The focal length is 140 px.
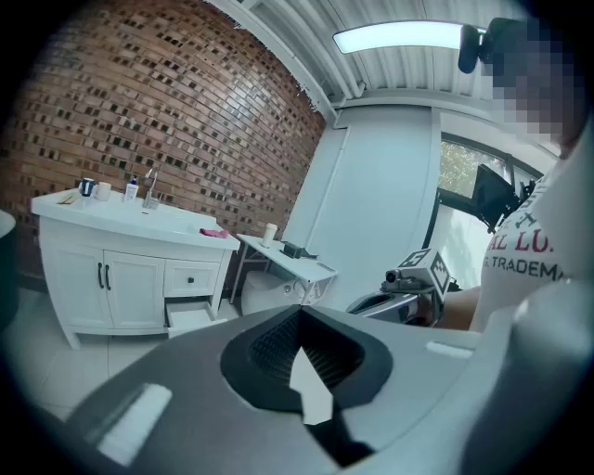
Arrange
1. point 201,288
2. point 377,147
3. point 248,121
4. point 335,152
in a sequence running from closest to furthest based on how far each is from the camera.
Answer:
point 201,288 < point 248,121 < point 377,147 < point 335,152

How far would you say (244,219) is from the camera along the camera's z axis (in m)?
1.448

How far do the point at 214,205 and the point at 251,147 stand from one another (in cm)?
70.4

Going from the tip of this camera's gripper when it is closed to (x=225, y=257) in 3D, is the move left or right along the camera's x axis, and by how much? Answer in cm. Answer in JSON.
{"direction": "left", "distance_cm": 45.3}

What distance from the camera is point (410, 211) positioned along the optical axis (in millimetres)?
1185

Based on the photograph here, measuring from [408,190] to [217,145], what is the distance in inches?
75.87

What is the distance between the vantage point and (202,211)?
3.555ft

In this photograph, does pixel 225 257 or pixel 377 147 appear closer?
pixel 225 257

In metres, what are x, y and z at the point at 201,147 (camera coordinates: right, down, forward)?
(-0.796, -0.726, 0.914)

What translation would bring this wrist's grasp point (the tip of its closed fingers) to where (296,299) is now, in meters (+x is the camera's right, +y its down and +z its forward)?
(-0.019, 0.417, 0.866)

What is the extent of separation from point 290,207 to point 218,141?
1228 mm

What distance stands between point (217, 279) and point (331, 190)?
1.592 m

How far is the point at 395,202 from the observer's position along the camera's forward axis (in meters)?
1.288

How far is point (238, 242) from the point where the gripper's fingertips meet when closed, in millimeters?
792

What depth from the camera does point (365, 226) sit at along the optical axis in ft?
4.641

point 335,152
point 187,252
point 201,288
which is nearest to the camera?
point 187,252

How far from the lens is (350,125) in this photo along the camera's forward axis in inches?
71.56

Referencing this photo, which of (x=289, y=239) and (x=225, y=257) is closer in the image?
(x=225, y=257)

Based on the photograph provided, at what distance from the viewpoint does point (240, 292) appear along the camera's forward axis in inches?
60.26

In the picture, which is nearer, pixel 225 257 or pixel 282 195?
pixel 225 257

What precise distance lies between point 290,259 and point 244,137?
1254mm

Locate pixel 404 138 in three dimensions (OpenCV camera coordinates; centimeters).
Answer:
(136.8, -125.0, 133.0)

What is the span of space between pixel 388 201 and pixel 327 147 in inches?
51.52

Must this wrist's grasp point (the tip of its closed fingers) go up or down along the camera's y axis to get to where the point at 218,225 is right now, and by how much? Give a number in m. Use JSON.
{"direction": "up", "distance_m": 0.136}

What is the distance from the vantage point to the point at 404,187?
1261 millimetres

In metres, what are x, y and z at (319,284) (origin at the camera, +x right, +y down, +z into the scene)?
(0.199, 0.450, 1.234)

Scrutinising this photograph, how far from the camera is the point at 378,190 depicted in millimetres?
1416
